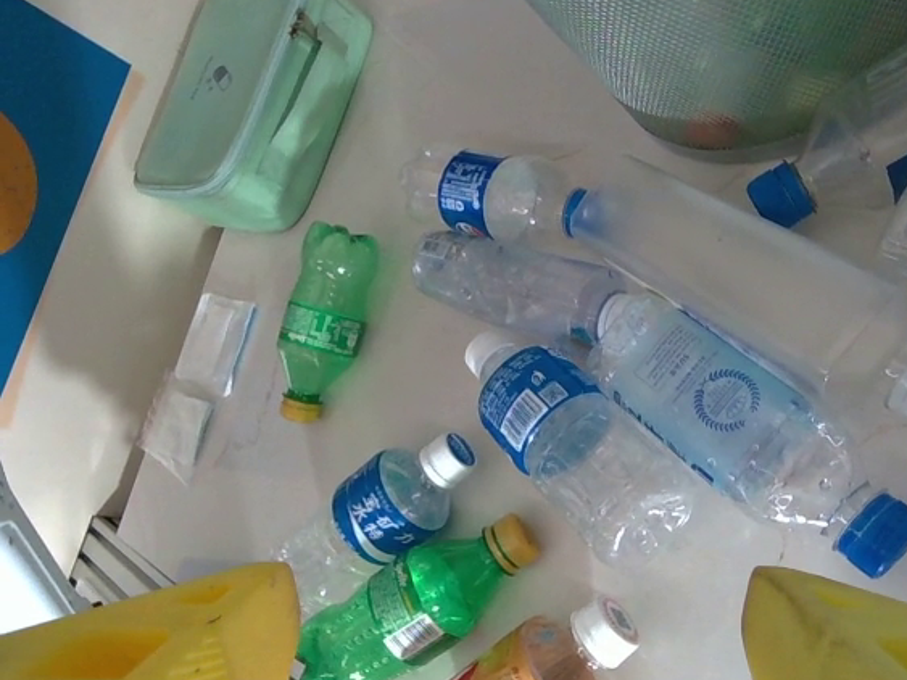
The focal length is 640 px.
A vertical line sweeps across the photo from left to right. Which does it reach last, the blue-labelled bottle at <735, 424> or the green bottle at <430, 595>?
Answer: the blue-labelled bottle
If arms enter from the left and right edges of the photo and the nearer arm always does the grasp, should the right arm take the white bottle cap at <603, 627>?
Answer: yes
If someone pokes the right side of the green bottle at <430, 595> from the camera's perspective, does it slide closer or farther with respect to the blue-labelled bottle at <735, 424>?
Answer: farther
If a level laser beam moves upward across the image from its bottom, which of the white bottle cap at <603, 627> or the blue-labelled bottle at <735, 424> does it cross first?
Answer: the white bottle cap
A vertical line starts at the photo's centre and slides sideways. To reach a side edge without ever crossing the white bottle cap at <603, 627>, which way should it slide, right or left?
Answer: left
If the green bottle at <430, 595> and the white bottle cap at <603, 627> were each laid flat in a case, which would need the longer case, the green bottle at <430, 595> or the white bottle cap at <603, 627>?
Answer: the green bottle
